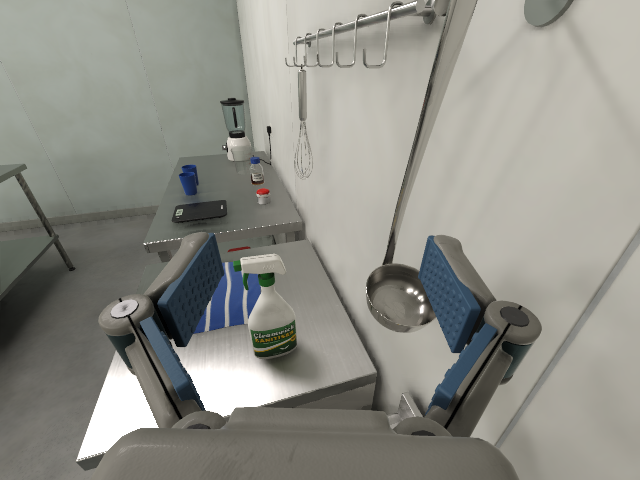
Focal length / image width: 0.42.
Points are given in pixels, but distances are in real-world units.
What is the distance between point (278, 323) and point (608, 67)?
23.21 inches

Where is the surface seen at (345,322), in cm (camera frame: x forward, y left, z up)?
(76.1, -6.8, -22.0)

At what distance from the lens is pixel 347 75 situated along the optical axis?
57.9cm

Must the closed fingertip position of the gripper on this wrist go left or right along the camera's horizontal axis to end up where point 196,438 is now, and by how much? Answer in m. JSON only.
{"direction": "left", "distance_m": 0.022}

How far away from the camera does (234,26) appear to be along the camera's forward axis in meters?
2.668

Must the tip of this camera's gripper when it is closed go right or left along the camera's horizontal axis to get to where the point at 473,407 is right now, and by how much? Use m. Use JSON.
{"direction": "right", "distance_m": 0.039}

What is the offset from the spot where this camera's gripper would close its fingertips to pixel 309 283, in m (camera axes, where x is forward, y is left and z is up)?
(0.761, 0.033, -0.130)

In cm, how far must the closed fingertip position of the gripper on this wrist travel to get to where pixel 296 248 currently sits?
93.7

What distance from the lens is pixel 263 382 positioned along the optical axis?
2.028ft

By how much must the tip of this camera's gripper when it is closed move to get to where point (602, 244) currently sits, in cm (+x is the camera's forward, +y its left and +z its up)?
(7.2, -20.5, 0.4)

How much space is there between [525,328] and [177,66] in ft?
11.147

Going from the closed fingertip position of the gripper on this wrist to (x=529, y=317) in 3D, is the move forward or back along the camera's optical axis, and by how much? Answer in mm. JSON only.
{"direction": "back", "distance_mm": 49}

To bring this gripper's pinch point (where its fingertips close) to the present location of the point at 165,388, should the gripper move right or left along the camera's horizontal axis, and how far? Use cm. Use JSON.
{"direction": "left", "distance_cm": 3.8}

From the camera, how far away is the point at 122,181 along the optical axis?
3042mm

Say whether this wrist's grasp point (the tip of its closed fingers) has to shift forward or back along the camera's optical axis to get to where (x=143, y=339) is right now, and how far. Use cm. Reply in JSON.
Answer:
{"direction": "back", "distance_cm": 5.3}

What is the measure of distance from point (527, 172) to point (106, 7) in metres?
3.428

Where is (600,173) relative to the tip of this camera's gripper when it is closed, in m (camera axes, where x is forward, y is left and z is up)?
(0.066, -0.199, 0.054)

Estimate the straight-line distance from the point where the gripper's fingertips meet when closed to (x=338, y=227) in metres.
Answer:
0.653

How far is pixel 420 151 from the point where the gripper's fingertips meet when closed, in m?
0.174

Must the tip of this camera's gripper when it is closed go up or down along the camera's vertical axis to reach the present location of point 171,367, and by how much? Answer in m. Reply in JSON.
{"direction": "down", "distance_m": 0.027}
